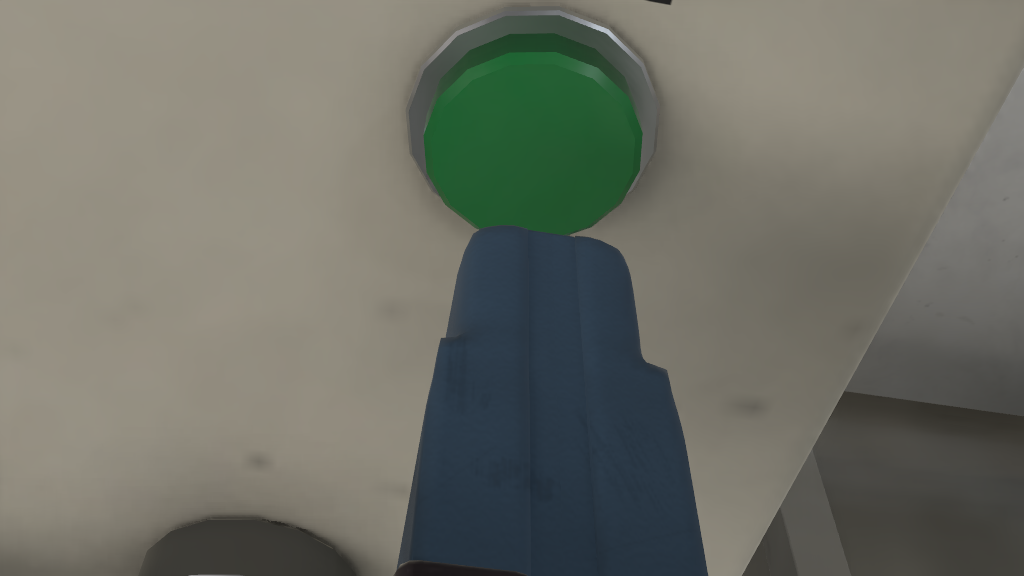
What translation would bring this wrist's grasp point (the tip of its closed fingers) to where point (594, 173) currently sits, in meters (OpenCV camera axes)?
(0.014, -0.028, 0.047)

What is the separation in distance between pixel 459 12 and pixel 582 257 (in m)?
0.074

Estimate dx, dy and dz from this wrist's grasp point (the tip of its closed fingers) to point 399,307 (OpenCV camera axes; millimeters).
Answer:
(-26, -3, 83)

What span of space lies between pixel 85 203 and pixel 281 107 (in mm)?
48

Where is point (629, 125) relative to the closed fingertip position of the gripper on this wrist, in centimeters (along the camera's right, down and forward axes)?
(1.9, -3.6, 4.1)

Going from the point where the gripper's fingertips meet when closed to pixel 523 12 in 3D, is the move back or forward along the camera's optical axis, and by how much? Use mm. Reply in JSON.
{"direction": "forward", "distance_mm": 38}

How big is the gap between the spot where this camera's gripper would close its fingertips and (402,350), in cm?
9.5

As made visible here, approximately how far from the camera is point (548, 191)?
0.593ft

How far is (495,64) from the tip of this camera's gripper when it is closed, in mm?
57

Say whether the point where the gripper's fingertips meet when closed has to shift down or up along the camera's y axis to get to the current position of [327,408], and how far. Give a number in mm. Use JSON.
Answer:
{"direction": "down", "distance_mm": 22}

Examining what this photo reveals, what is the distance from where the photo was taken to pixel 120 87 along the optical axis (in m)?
0.181

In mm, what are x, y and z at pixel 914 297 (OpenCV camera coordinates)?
(411, 10, 996)

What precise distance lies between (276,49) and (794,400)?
141 mm

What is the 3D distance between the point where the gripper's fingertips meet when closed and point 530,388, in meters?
0.034

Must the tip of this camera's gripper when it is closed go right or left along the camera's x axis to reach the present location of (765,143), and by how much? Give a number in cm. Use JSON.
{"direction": "right", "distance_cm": 4.7}

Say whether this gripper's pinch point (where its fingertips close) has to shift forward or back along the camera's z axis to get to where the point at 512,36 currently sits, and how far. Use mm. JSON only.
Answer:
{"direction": "forward", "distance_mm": 39}

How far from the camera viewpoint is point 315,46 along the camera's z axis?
176 mm

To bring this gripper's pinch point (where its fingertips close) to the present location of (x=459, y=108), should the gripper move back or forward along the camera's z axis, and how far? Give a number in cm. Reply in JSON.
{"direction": "forward", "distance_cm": 3.9}

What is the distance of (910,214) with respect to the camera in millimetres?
198

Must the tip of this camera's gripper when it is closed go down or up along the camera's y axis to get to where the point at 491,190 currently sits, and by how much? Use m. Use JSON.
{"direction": "up", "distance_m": 0.025}
